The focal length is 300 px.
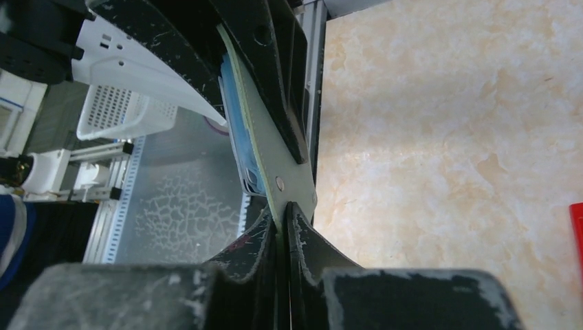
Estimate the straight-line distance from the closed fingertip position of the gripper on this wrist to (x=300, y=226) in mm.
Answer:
42

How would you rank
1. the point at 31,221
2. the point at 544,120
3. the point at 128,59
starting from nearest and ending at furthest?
the point at 128,59 < the point at 544,120 < the point at 31,221

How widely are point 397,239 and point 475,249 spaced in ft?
0.301

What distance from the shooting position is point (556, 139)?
35.1 centimetres

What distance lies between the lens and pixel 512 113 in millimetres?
381

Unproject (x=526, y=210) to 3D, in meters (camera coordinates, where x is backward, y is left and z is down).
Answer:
(-0.344, -0.275, 0.051)

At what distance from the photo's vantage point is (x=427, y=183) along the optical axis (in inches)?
15.97

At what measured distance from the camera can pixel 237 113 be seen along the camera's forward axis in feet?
0.434

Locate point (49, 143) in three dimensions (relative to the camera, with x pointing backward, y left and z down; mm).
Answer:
(-3001, 2471, -243)

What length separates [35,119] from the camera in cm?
342.0

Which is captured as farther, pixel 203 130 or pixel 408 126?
pixel 203 130

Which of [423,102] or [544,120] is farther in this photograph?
[423,102]

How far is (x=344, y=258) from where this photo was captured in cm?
8.2

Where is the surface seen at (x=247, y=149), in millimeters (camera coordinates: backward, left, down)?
(-127, 19, -8)

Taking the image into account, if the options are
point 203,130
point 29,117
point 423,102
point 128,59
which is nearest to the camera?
point 128,59

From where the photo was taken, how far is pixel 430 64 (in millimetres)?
456

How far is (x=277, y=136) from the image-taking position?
0.153 meters

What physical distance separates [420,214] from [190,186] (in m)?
0.443

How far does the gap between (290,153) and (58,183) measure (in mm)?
944

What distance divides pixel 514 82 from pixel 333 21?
332 mm

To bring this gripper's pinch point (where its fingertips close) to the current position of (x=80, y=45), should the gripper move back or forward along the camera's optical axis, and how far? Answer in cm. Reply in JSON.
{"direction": "forward", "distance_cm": 14.9}

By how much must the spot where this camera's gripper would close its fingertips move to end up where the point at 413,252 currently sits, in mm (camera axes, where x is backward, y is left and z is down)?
(-239, -164, 92)

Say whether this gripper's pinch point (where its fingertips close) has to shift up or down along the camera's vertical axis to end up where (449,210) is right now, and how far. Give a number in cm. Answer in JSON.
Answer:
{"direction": "down", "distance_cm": 3.5}

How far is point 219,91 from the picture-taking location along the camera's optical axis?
5.70 inches

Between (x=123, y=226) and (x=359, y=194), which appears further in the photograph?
(x=123, y=226)

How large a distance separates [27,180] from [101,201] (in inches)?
9.71

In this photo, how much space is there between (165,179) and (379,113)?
0.479 meters
